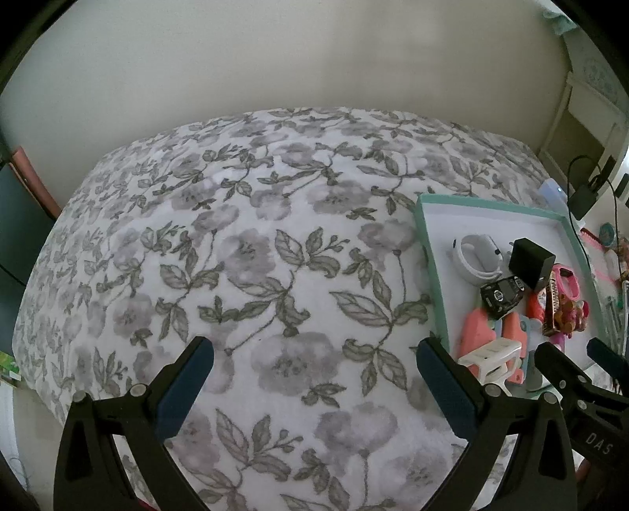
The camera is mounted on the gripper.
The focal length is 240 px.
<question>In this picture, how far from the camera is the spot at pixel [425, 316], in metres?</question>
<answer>0.207 metres</answer>
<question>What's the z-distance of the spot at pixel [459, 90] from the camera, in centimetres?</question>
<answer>35.4 centimetres</answer>
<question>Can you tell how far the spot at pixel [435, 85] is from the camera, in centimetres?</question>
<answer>36.2 centimetres</answer>
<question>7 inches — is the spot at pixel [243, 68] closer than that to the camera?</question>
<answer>no</answer>
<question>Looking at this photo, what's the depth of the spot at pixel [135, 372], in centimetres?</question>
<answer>19.4 centimetres</answer>
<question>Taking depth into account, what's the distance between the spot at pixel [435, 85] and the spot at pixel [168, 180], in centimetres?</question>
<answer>58.0 centimetres</answer>
